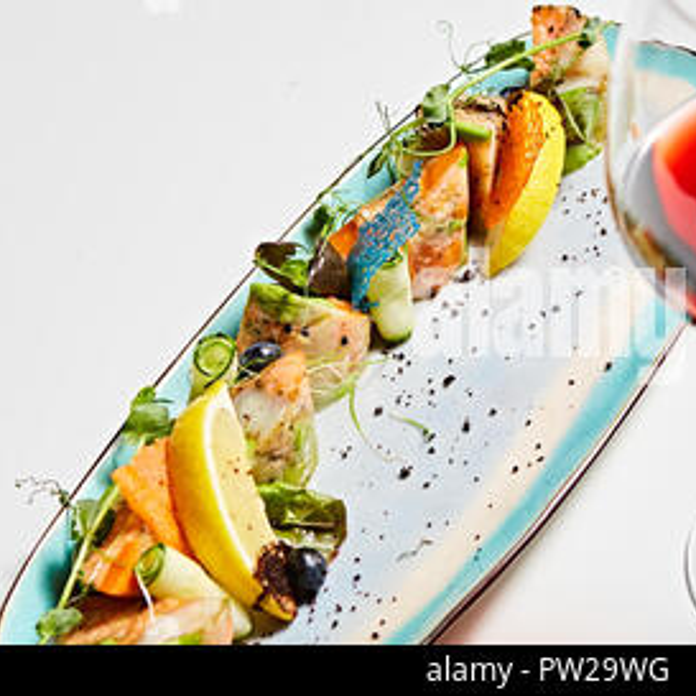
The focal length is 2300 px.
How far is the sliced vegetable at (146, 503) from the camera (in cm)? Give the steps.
Opposite edges: (160, 439), (183, 553)
Real size ≈ 3.2 cm
Size in the image = sqrt((183 - 160)^2 + (553 - 439)^2) = 116 px
Distance = focal length * real size / size in the image = 2300 * 3.2 / 116 = 63.4 cm
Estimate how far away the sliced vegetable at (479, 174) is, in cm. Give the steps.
Opposite edges: (489, 96), (478, 236)
Real size ≈ 4.5 cm
Size in the image = sqrt((489 - 478)^2 + (236 - 96)^2) = 140 px
Distance = focal length * real size / size in the image = 2300 * 4.5 / 140 = 73.9 cm
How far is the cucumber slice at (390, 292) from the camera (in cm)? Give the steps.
Opposite edges: (387, 262), (397, 345)
Real size ≈ 2.5 cm
Size in the image = sqrt((397 - 387)^2 + (345 - 262)^2) = 84 px
Distance = focal length * real size / size in the image = 2300 * 2.5 / 84 = 68.5 cm
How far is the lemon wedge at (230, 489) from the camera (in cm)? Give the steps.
Opposite edges: (208, 389), (282, 621)
Real size ≈ 6.6 cm
Size in the image = sqrt((282 - 208)^2 + (621 - 389)^2) = 244 px
Distance = focal length * real size / size in the image = 2300 * 6.6 / 244 = 62.2 cm
